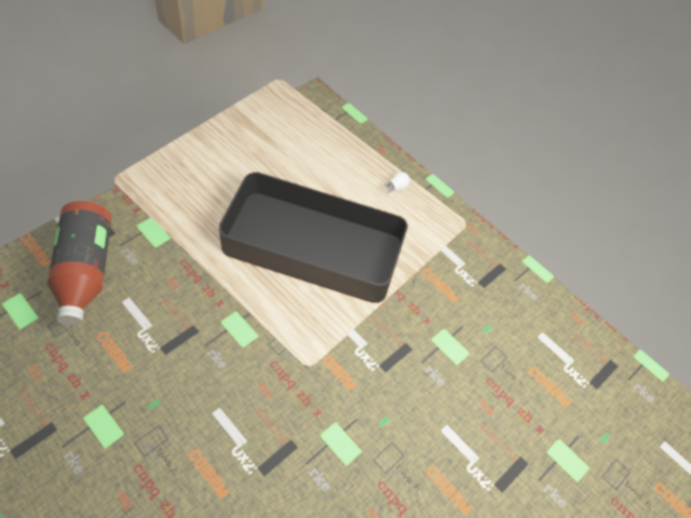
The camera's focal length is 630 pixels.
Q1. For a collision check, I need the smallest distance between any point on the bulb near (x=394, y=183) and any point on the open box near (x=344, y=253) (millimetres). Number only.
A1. 65

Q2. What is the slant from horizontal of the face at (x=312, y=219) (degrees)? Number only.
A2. 0

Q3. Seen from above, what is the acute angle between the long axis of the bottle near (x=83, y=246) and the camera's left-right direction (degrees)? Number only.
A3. 85

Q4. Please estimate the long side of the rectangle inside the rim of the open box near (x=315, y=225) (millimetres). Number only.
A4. 250

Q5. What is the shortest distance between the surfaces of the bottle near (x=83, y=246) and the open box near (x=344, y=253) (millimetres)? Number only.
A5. 153

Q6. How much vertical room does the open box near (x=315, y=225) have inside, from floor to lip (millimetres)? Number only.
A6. 49

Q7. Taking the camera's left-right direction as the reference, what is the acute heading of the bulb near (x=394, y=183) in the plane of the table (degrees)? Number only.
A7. 38

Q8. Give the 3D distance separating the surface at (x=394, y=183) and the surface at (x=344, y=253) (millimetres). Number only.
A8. 148

